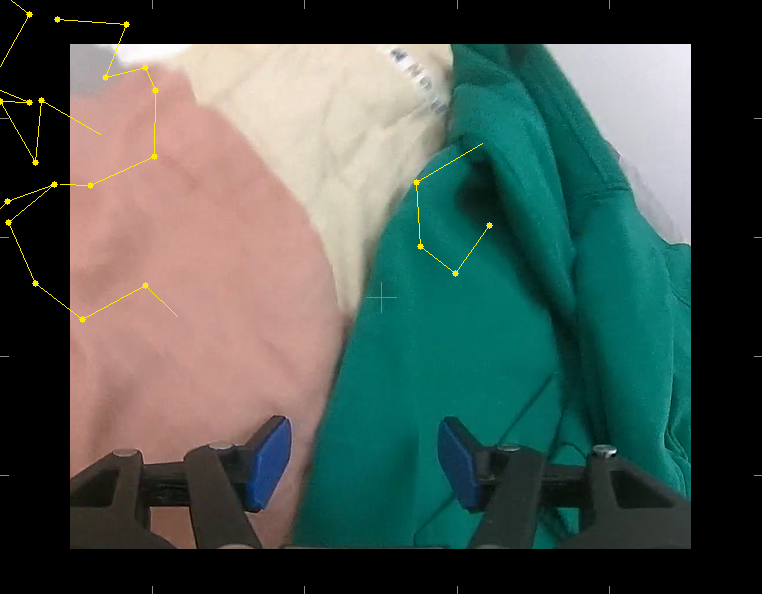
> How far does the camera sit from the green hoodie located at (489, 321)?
It's about 248 millimeters away.
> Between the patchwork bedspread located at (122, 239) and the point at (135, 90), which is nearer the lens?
Should be the patchwork bedspread located at (122, 239).
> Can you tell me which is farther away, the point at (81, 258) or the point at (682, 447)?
It's the point at (682, 447).
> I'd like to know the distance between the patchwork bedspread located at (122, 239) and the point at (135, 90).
roughly 88 millimeters
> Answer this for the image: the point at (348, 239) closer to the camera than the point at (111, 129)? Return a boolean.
False
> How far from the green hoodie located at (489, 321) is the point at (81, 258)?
I get 210 millimeters.
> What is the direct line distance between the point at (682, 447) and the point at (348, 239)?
I get 298 millimeters.
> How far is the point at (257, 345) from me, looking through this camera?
Roughly 167 millimeters.
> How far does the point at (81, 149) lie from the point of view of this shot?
The camera is 144 millimeters from the point at (81, 149).
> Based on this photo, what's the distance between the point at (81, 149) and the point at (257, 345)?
Approximately 116 millimeters.
